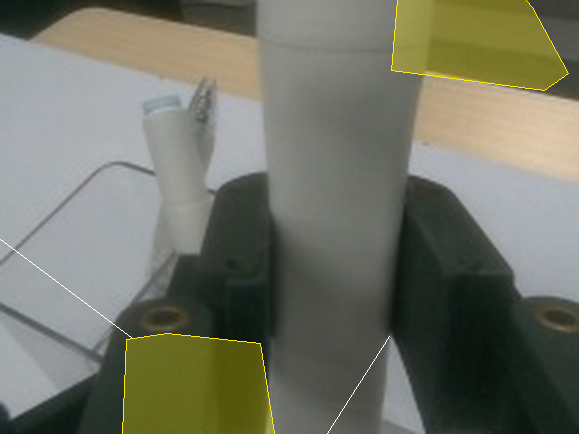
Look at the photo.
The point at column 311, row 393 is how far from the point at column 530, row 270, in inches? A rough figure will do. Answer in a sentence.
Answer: Between the point at column 530, row 270 and the point at column 311, row 393, the distance is 8 inches.
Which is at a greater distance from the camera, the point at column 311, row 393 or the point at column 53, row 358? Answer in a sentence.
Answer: For the point at column 311, row 393 versus the point at column 53, row 358, the deeper object is the point at column 53, row 358.
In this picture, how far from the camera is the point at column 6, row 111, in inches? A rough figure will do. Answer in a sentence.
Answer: In camera coordinates, the point at column 6, row 111 has a depth of 16 inches.
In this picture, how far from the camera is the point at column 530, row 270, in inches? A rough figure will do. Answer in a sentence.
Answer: The estimated depth of the point at column 530, row 270 from the camera is 11 inches.
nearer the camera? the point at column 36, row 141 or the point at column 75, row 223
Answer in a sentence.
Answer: Looking at the point at column 36, row 141 and the point at column 75, row 223, what sits nearer the lens is the point at column 75, row 223.
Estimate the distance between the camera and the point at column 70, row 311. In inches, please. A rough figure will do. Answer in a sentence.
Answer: The distance from the camera to the point at column 70, row 311 is 8 inches.
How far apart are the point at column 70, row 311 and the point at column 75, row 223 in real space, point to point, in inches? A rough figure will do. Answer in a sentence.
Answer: The 3D distance between the point at column 70, row 311 and the point at column 75, row 223 comes to 1 inch.
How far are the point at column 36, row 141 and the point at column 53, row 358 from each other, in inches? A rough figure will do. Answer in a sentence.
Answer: The direct distance between the point at column 36, row 141 and the point at column 53, row 358 works out to 10 inches.
